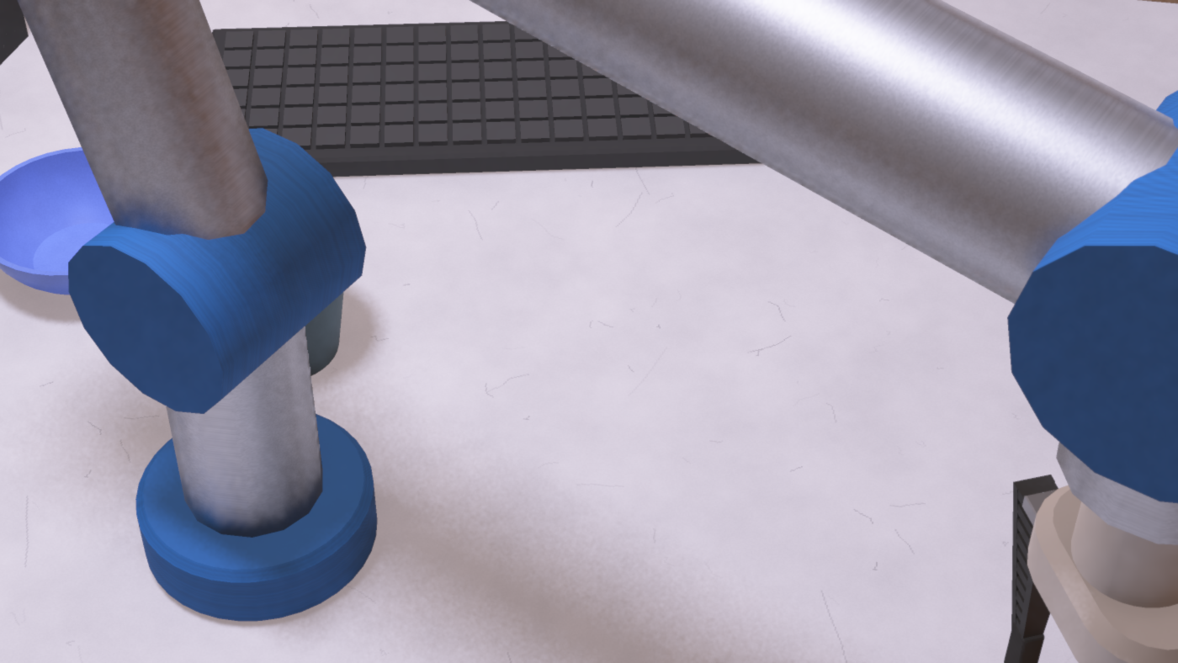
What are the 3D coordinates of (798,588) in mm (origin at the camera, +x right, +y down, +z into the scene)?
(95, 116, 887)

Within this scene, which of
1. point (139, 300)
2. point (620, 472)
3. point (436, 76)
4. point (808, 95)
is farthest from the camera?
point (436, 76)

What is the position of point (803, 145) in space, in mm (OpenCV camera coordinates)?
(58, -50, 527)

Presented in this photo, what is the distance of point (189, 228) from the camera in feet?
2.450

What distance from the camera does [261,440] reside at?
82.2cm

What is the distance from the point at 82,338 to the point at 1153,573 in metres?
0.609

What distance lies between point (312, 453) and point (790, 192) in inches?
13.94

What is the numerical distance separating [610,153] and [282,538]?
13.18 inches

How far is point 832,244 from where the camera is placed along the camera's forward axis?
3.472 feet

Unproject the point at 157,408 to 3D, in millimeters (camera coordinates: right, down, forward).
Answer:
(-212, 38, 965)

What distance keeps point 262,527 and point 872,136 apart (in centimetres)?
42.8

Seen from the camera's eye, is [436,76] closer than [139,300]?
No

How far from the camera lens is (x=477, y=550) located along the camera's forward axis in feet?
2.958

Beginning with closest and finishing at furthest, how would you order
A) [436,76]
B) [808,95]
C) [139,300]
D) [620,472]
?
1. [808,95]
2. [139,300]
3. [620,472]
4. [436,76]

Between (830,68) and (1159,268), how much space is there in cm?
10.3

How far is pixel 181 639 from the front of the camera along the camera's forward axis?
0.863 metres

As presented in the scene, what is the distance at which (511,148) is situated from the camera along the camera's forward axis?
1093 millimetres

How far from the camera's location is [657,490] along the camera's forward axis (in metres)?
0.929

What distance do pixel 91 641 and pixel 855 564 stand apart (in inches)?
13.54

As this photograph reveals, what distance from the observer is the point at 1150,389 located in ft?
1.608

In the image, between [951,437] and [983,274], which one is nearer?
[983,274]

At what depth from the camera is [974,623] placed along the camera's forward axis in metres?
0.874
